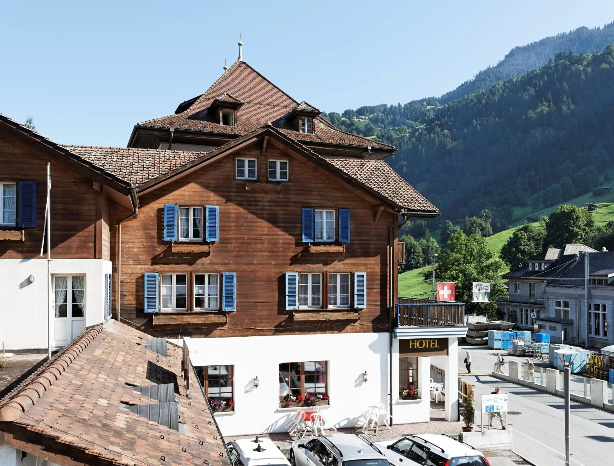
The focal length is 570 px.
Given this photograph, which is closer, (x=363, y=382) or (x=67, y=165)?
(x=67, y=165)

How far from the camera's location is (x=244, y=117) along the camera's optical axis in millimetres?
29062

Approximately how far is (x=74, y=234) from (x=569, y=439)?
679 inches

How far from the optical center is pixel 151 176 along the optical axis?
786 inches

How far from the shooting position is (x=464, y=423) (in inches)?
871

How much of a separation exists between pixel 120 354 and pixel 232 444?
15.7ft

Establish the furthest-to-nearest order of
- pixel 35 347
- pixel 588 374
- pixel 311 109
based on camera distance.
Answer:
pixel 588 374 > pixel 311 109 > pixel 35 347

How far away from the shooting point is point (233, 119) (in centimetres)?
2758

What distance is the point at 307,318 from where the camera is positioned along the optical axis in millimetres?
21328

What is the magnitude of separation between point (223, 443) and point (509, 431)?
1531cm

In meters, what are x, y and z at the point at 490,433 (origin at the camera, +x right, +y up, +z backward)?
(6.65, -7.28, -20.56)

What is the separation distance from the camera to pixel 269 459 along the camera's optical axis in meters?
14.3

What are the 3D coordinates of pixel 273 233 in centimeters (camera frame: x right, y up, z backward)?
(-128, -1, -2141)

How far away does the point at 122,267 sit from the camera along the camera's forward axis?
19.8 m

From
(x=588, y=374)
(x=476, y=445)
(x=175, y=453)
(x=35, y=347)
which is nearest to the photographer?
(x=175, y=453)

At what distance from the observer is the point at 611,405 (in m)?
27.8

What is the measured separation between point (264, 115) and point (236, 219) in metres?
10.5

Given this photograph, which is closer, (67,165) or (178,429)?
(178,429)

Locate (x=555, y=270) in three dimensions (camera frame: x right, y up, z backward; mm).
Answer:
(28356, -4324, -64688)

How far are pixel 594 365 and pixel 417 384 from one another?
770 inches

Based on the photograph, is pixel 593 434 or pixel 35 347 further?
pixel 593 434

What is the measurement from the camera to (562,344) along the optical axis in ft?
161

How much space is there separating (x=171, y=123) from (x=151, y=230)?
8055mm
